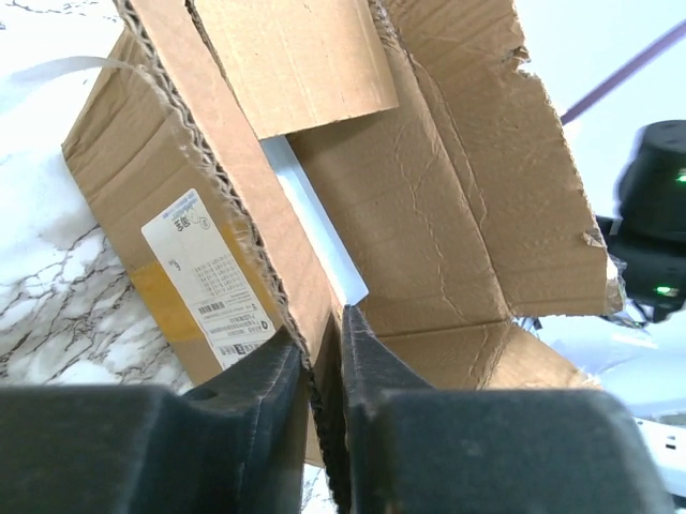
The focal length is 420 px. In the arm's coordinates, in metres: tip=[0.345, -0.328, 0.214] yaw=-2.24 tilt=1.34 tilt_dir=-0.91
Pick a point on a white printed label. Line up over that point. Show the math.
White printed label: pixel (187, 243)
Where the gripper would land: (134, 364)
Offset right in the picture ≈ -0.017 m, after correcting for the viewing angle (in raw pixels, the point is right of the landing spot)
Offset up in the picture ≈ 0.050 m
Picture right, in the arm's axes = (cos(yaw), sin(yaw)) = (cos(-2.24), sin(-2.24)) = (-0.620, -0.784)
Picture up, in the arm's axes = (-sin(yaw), cos(yaw)) = (0.784, -0.620)
Move = offset right × picture right + offset up × picture up = -0.017 × (-0.620, -0.784) + 0.050 × (0.784, -0.620) = (0.050, -0.018) m
Goal = tip + move = (0.345, -0.328) + (0.050, -0.018) = (0.395, -0.346) m
Length of the move = √(0.050² + (-0.018)²) = 0.053 m
Lined up already (within 0.02 m)? 0.053 ≥ 0.02, so no
